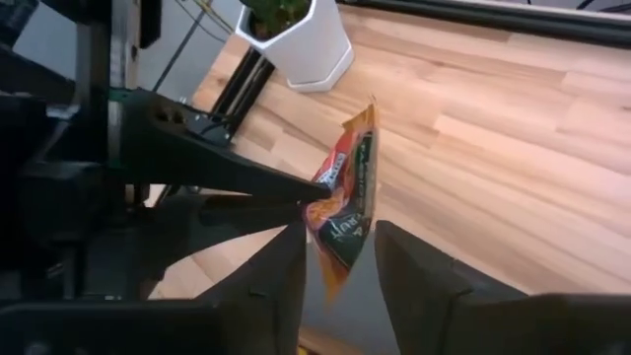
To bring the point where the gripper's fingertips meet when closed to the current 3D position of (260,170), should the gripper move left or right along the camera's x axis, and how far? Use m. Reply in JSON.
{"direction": "left", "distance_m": 0.030}

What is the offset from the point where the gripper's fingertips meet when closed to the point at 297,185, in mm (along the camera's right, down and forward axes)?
(-17, -16, 19)

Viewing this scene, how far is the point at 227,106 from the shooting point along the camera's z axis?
0.619 metres

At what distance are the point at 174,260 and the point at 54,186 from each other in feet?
0.147

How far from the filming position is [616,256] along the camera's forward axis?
29.6cm

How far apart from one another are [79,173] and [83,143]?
13 millimetres

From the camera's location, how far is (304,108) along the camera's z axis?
1.766 feet

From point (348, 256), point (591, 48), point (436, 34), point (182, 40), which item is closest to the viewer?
point (348, 256)

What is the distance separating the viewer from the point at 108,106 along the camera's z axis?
105mm

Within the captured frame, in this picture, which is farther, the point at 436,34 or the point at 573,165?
the point at 436,34

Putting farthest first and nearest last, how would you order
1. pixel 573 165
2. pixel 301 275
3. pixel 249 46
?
pixel 249 46 > pixel 573 165 > pixel 301 275

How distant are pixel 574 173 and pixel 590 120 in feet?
0.199

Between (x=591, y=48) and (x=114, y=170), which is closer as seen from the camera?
(x=114, y=170)

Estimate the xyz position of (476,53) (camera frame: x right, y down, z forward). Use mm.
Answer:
(218, -166, 420)

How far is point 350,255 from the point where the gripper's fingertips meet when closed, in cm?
1.7

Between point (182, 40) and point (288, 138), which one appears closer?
point (288, 138)

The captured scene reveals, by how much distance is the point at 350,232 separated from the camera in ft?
0.398

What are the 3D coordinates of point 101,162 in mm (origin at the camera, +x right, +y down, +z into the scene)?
(-72, -6, 108)

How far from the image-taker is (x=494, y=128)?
1.252 feet

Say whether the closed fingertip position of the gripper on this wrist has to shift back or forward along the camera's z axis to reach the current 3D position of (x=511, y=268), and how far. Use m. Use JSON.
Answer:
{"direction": "forward", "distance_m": 0.223}

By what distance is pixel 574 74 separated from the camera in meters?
0.358

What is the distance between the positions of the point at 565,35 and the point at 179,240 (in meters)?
0.465

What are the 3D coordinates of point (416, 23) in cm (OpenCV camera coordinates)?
(15.7, -23.5, 47.9)

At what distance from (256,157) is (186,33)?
2.341m

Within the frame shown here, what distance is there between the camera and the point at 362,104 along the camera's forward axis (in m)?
0.485

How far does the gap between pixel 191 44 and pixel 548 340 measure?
2728 mm

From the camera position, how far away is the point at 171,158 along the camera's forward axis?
10.9cm
